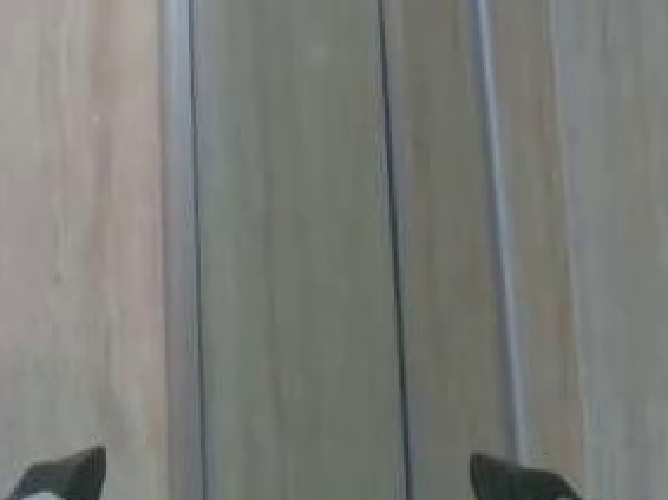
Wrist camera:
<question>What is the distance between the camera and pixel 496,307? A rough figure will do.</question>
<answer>around 64 cm</answer>
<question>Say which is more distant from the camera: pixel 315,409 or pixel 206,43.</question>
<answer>pixel 206,43</answer>
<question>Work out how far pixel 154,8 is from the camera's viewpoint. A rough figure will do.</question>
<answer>around 97 cm</answer>
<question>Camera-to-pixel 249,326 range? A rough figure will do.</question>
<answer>around 86 cm</answer>
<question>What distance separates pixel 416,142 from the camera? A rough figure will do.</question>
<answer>around 68 cm</answer>
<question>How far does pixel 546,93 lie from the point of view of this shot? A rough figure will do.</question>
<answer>around 148 cm</answer>
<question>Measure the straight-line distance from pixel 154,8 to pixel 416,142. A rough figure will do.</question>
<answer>around 45 cm</answer>
